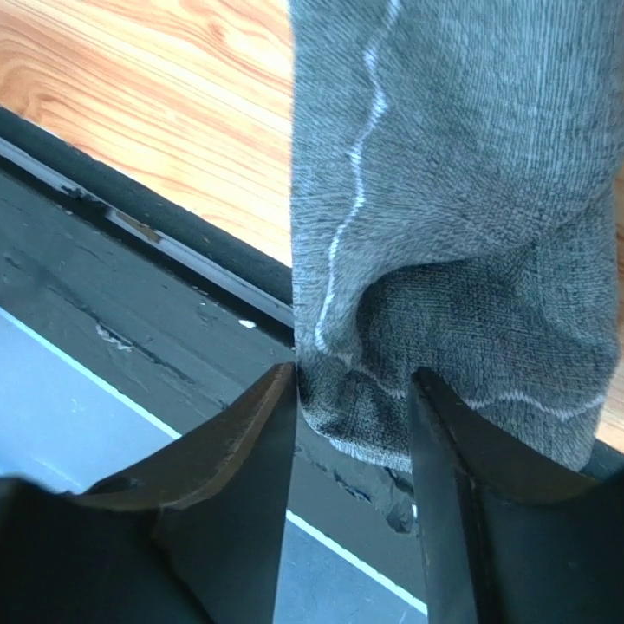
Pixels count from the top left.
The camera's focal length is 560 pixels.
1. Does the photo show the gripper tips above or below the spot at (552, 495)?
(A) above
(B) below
A
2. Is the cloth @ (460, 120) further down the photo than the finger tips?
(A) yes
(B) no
B
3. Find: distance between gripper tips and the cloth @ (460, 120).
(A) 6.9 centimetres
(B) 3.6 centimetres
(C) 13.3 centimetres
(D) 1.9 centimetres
A
